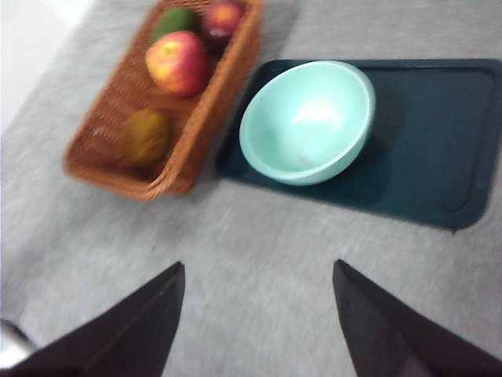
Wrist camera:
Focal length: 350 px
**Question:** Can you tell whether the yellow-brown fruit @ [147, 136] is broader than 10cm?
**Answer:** No

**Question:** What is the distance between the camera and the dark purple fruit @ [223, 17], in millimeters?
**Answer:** Along the camera's viewing axis, the dark purple fruit @ [223, 17] is 416mm out.

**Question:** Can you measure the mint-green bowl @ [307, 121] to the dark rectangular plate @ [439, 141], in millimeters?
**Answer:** A string stretched from the mint-green bowl @ [307, 121] to the dark rectangular plate @ [439, 141] would measure 127mm.

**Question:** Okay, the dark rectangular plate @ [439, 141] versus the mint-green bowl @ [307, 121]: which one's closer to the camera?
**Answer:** Of the mint-green bowl @ [307, 121] and the dark rectangular plate @ [439, 141], the one nearer the lens is the dark rectangular plate.

